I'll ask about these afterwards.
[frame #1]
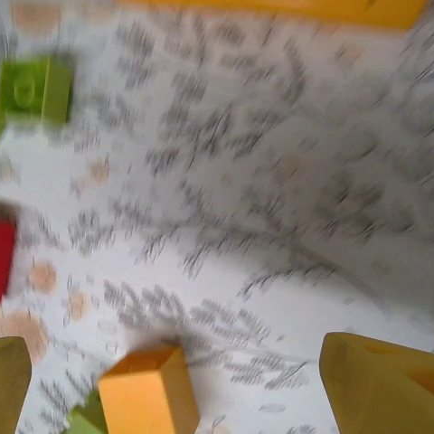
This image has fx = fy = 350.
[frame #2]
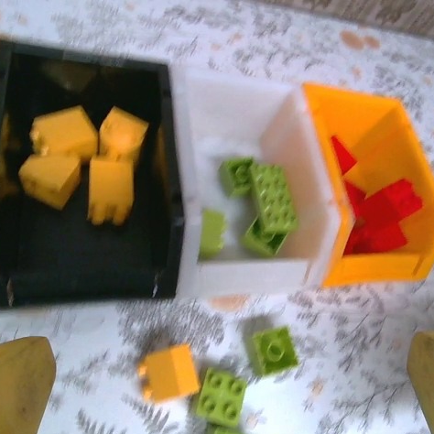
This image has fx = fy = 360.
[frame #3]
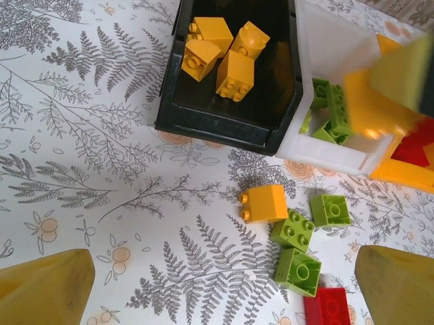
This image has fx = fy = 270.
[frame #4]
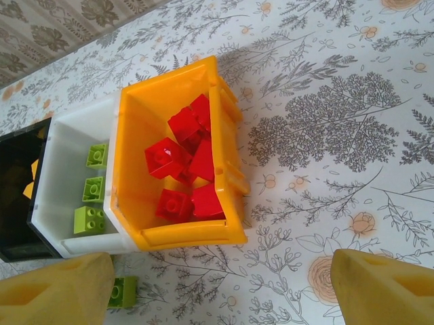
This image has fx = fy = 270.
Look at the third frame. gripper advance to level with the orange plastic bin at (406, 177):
20cm
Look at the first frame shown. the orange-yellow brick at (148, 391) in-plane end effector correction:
left: 1cm; down: 6cm
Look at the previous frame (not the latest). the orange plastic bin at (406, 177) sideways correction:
right: 22cm
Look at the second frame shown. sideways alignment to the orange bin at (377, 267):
right: 13cm
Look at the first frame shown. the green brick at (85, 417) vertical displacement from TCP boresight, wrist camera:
down: 8cm
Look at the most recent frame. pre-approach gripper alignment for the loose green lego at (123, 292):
left: 11cm; down: 18cm
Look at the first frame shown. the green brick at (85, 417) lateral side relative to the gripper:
left
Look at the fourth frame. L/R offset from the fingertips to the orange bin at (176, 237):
left: 4cm
